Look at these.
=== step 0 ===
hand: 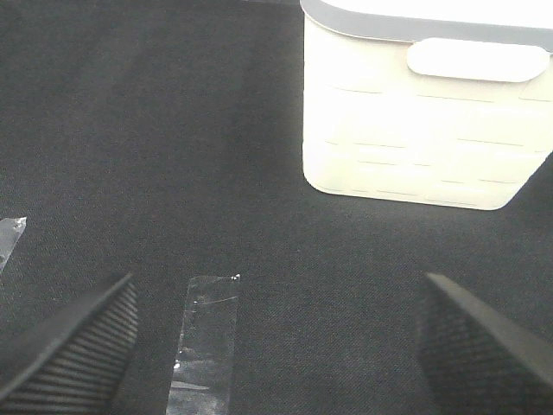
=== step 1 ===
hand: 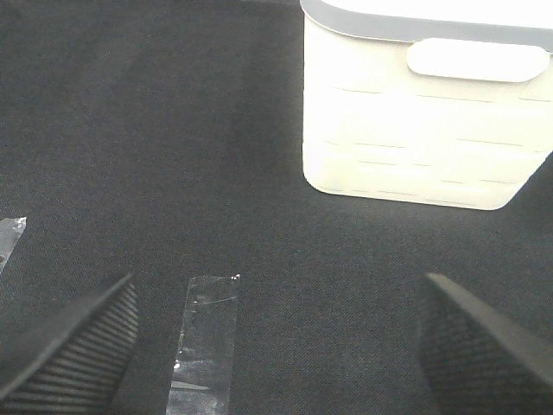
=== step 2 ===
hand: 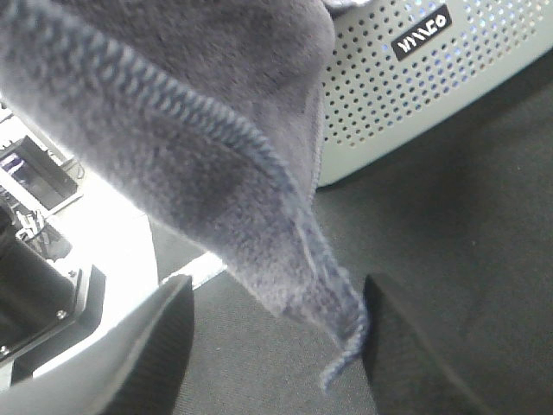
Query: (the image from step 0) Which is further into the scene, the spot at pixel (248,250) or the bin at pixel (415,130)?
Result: spot at pixel (248,250)
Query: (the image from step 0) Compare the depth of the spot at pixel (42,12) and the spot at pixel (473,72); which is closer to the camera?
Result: spot at pixel (473,72)
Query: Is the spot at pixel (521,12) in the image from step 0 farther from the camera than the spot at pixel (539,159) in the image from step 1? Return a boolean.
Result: false
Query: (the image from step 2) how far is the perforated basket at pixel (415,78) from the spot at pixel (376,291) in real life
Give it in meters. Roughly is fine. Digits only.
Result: 0.34
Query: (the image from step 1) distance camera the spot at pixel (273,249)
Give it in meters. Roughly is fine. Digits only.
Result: 0.40
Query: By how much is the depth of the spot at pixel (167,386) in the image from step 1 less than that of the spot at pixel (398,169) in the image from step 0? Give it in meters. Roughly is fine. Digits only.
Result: 0.07
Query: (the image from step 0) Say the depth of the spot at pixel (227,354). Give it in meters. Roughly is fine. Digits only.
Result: 0.34
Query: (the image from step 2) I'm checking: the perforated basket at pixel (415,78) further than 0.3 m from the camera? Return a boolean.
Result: true
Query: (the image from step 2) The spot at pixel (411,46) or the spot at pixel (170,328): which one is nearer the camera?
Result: spot at pixel (170,328)
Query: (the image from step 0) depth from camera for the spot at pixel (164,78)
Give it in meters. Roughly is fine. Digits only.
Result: 0.56
